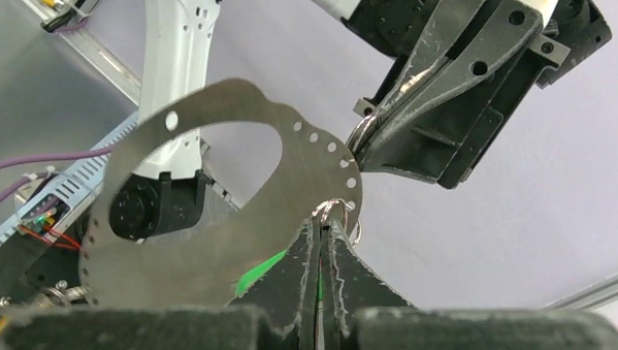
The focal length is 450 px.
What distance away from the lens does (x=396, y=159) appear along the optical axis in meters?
0.213

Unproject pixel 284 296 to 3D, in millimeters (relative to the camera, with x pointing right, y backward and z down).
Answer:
(-5, -83, 23)

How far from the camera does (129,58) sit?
749mm

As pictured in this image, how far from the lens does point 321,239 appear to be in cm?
12.2

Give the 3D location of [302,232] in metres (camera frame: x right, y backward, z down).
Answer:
(-0.002, -0.127, 0.016)

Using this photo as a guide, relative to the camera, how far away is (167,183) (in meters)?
0.450

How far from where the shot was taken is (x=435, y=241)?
33.93 inches

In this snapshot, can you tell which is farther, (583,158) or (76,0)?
(583,158)

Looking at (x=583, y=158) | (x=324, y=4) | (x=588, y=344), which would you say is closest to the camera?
(x=588, y=344)

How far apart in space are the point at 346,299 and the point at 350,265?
0.019 m

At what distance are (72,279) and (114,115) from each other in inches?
11.29

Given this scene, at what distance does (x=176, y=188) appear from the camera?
1.530 feet

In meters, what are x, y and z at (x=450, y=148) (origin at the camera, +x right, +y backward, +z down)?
(0.077, -0.239, -0.014)

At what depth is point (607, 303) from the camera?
85.1 cm

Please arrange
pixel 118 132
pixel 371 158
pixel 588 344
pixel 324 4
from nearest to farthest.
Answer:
pixel 588 344
pixel 371 158
pixel 324 4
pixel 118 132

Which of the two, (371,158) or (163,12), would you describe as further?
(163,12)

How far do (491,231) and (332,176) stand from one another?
2.463ft

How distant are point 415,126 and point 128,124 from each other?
1.906 feet

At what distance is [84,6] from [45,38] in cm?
8.0

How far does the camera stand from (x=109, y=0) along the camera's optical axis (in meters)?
0.707

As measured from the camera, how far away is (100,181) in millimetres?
586

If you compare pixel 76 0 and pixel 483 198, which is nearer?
pixel 76 0

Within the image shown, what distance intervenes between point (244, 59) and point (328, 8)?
39.5 cm
